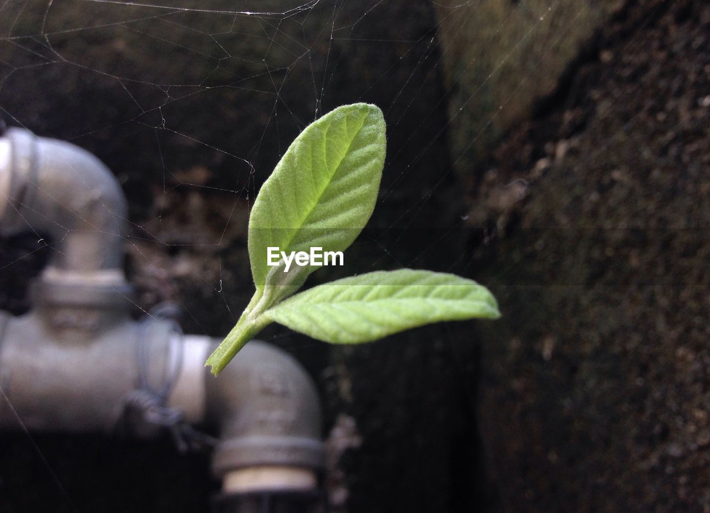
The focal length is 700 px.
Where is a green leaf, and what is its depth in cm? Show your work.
Pixel: (310, 208)
Opposite edges: (212, 372), (370, 106)
Apparent span = sqrt((370 - 212)^2 + (372 - 106)^2) = 309 px
Actual span ≈ 4.0 cm
Depth = focal length * actual span / apparent span = 700 * 4.0 / 309 = 9.1 cm
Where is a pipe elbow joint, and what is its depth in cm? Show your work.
Pixel: (264, 411)
Opposite edges: (246, 346), (281, 465)
Apparent span = sqrt((281 - 246)^2 + (465 - 346)^2) = 124 px
Actual span ≈ 3.3 cm
Depth = focal length * actual span / apparent span = 700 * 3.3 / 124 = 18.6 cm
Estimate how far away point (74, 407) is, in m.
0.167
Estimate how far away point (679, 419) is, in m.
0.144
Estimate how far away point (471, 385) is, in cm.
22.5
